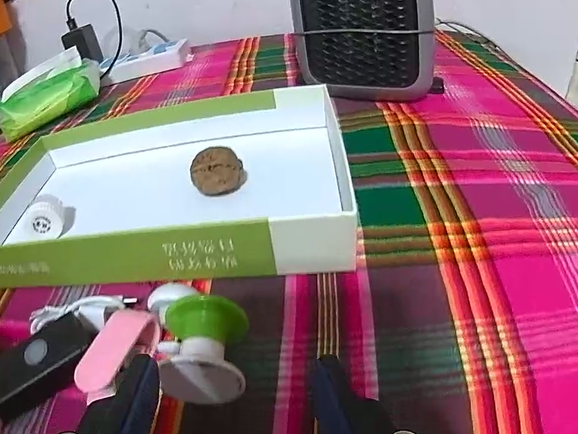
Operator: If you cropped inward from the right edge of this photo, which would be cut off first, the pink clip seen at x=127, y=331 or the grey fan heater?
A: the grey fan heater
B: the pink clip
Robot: A
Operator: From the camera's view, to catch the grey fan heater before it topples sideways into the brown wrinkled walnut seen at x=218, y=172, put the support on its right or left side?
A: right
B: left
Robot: B
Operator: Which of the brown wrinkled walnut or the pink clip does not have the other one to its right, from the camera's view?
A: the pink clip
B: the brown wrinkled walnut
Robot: B
